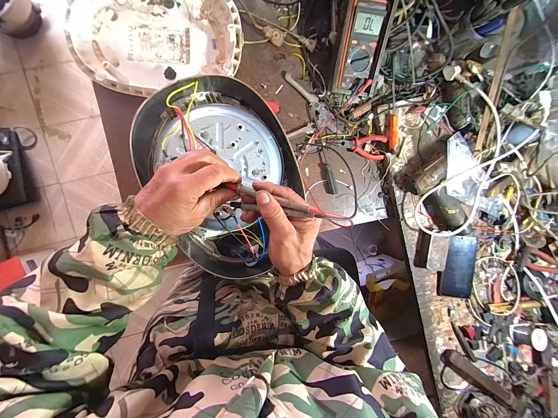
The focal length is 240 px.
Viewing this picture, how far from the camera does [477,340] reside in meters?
0.656

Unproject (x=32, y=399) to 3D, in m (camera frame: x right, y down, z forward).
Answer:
(-0.215, 0.167, 0.211)

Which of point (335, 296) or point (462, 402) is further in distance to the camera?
point (462, 402)

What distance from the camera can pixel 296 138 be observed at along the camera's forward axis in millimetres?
596

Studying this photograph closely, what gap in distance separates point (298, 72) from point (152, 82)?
1.109ft

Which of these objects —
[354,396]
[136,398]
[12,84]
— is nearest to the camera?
[136,398]

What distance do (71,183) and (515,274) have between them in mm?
1806

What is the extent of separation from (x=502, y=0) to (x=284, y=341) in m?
0.817

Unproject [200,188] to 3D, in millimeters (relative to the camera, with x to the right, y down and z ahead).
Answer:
(-86, -22, 264)

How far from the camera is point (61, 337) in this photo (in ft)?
0.816

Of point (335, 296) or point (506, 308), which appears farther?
point (506, 308)

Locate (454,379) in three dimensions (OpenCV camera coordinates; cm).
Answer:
(47.2, 45.9, 65.2)

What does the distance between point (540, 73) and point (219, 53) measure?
31.72 inches

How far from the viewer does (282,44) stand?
58.4cm

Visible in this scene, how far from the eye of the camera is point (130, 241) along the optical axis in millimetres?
251

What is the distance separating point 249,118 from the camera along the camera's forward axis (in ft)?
1.347

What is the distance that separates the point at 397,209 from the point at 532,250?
1.313 feet

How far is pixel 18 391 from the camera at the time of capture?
221 mm

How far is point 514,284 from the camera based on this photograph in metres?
0.656

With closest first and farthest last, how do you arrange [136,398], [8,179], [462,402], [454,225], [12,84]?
[136,398], [454,225], [462,402], [8,179], [12,84]

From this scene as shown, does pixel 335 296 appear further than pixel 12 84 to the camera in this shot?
No

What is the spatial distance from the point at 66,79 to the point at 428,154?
1.608 meters

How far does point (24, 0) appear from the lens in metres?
1.052
